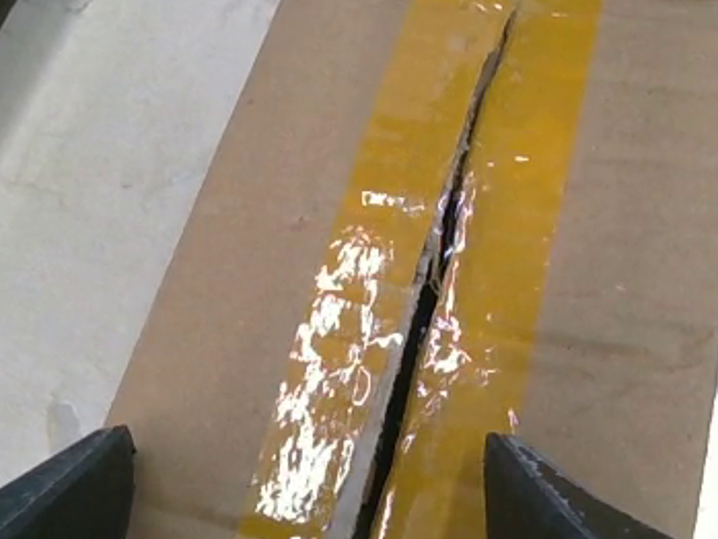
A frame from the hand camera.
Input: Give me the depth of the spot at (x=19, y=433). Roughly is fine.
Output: Depth: 12 inches.
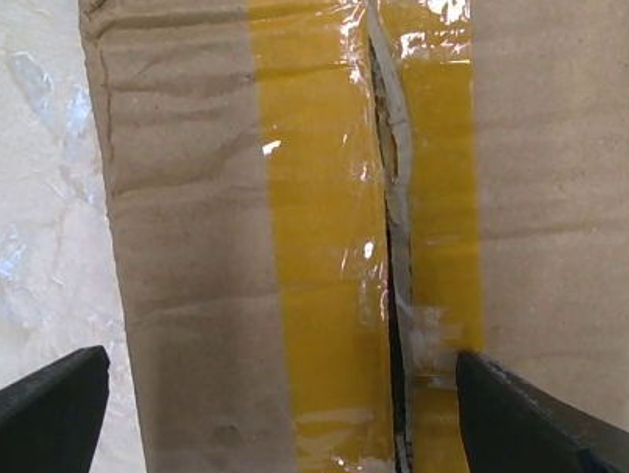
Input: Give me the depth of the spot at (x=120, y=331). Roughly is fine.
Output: Depth: 11 inches.
